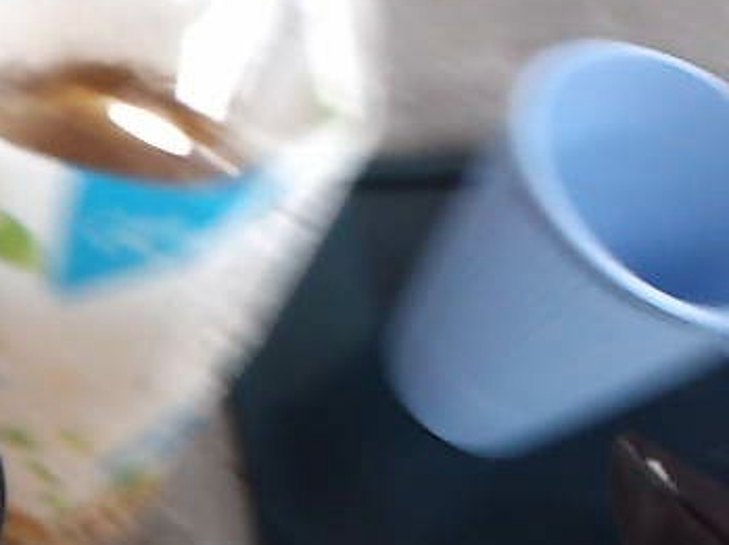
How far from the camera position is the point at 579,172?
0.277 metres

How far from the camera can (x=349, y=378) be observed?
29.6 cm

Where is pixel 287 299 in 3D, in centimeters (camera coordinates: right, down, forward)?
(-2.5, 0.9, 30.4)

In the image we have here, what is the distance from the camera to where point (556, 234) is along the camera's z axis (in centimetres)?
21.0

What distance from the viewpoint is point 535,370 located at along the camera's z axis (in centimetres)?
24.6

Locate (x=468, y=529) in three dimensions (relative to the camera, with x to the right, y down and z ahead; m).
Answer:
(0.031, 0.076, 0.285)

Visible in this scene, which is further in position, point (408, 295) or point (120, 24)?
point (408, 295)

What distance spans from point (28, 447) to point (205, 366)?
0.046m

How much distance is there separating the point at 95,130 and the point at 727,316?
6.11 inches

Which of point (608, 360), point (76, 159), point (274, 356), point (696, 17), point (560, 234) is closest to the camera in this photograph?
point (76, 159)

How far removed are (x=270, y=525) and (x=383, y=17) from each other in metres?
0.228

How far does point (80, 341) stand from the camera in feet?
0.422

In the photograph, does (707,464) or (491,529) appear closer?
(491,529)

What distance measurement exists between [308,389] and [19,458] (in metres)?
0.129

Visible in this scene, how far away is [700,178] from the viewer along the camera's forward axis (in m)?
0.266

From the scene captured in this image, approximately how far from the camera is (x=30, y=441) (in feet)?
0.524

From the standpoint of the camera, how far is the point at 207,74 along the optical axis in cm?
11.1

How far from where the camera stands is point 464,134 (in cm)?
37.9

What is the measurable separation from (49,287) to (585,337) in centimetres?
14.1

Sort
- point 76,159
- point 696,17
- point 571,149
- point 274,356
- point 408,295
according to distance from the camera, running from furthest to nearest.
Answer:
point 696,17 → point 408,295 → point 274,356 → point 571,149 → point 76,159

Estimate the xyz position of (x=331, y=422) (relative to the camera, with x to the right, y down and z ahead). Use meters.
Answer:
(-0.010, 0.045, 0.286)

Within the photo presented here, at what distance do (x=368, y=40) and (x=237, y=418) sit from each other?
183mm

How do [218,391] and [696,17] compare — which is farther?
[696,17]
